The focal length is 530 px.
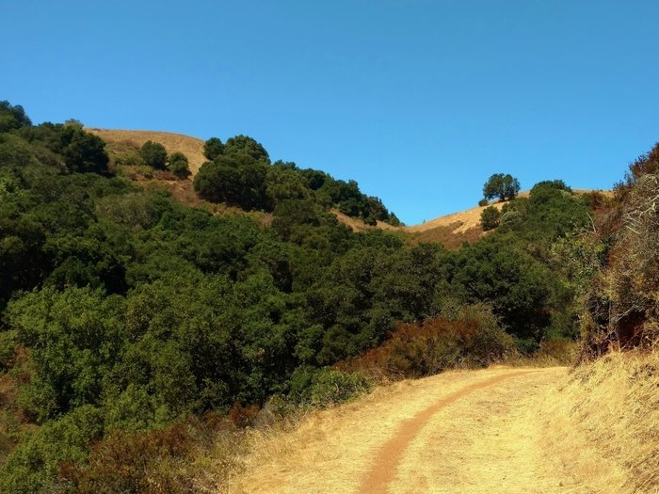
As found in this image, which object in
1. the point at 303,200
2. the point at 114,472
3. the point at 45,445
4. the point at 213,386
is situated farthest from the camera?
the point at 303,200

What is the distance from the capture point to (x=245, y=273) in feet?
156

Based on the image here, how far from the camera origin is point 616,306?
380 inches

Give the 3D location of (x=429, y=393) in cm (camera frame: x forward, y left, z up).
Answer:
(1457, -279, -408)

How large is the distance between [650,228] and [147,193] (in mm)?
68119

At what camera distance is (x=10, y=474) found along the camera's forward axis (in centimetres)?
1908

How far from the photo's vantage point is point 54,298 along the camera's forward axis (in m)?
32.1

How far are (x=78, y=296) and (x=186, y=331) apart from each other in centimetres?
912

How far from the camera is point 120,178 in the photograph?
259 feet

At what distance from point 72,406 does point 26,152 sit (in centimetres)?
4695

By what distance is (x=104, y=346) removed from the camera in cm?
2877

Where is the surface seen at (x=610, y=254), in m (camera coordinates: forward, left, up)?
(10.27, -5.54, -0.15)

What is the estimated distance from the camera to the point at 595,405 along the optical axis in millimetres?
8904

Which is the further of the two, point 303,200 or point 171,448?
point 303,200

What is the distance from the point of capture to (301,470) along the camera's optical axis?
8.92 metres

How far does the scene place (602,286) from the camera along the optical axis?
10202 mm

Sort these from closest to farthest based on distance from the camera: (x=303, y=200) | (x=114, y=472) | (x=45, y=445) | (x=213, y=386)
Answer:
(x=114, y=472) < (x=45, y=445) < (x=213, y=386) < (x=303, y=200)

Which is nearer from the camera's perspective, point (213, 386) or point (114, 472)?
point (114, 472)

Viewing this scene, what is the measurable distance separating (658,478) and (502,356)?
16490 mm

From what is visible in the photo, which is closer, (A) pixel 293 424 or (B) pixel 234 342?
(A) pixel 293 424

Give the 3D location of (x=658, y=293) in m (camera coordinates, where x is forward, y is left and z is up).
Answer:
(7.97, -5.05, -0.71)

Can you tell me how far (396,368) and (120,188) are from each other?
62.7m

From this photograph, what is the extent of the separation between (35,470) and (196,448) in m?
13.0
